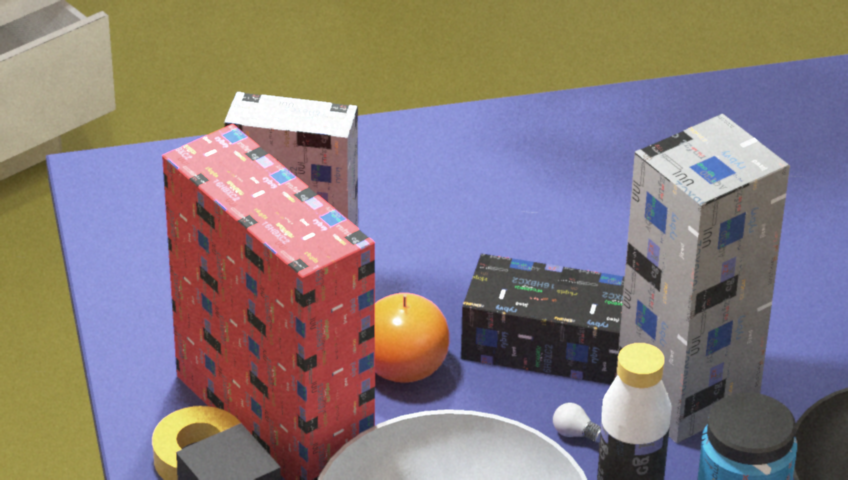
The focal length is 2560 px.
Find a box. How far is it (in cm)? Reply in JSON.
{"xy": [543, 318], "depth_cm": 184.7}
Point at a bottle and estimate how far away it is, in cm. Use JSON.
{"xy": [635, 418], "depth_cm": 169.3}
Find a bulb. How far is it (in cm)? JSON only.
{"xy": [575, 422], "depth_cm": 181.2}
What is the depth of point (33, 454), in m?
2.89
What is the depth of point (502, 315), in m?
1.85
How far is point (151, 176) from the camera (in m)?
2.06
